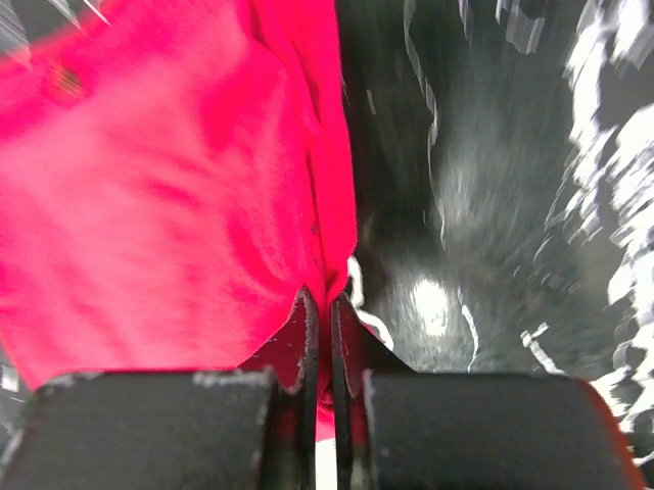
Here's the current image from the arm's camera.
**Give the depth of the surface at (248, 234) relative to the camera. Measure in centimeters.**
19

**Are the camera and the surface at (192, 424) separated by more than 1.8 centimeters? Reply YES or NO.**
YES

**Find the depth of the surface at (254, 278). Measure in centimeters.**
20

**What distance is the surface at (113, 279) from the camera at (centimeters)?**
21

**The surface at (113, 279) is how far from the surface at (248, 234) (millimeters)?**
83

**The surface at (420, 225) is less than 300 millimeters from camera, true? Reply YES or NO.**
YES

